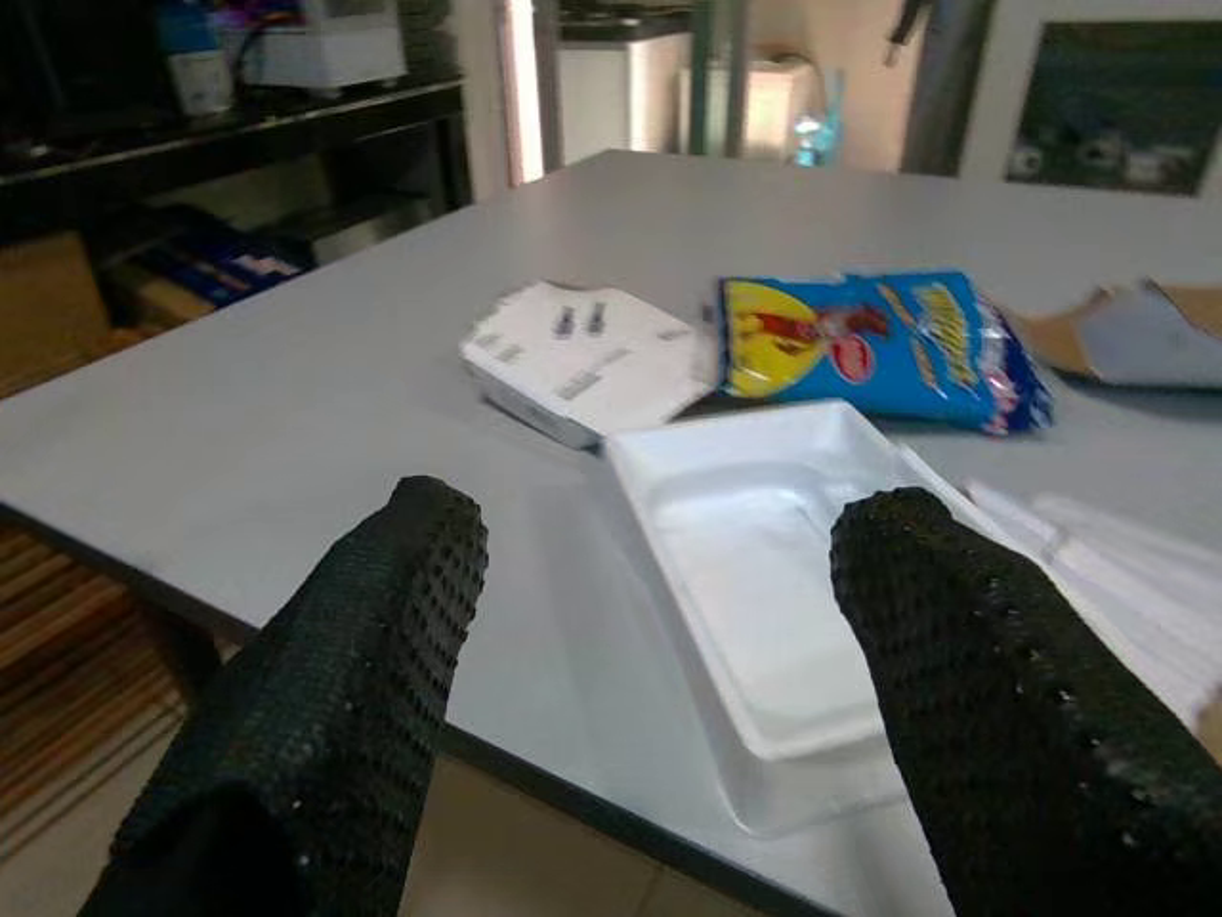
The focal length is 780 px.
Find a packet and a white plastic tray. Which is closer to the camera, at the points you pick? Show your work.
Packet: pixel (909, 344), depth ≈ 34.6 cm
White plastic tray: pixel (736, 495), depth ≈ 30.2 cm
Comparison: 30.2 < 34.6
Answer: white plastic tray
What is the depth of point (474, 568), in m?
0.10
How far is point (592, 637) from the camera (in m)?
0.25
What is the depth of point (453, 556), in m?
0.09
